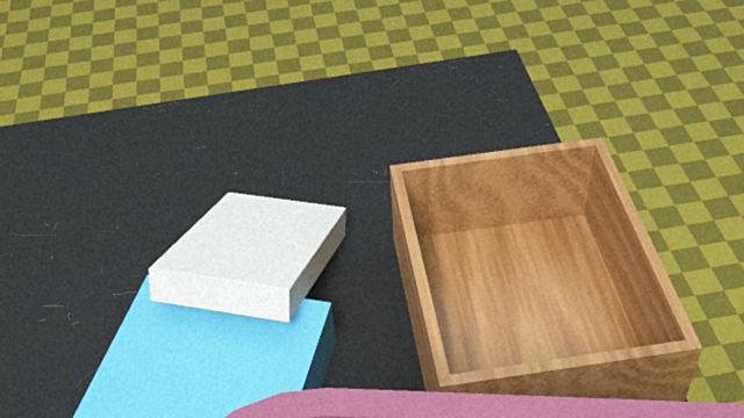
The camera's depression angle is 45°.
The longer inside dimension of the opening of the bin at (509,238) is 0.138 m.
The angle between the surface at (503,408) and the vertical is 90°.
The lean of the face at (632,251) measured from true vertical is 0°.
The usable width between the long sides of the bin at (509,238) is 0.111 m.
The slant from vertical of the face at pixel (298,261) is 67°.
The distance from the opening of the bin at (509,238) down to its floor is 0.056 m.
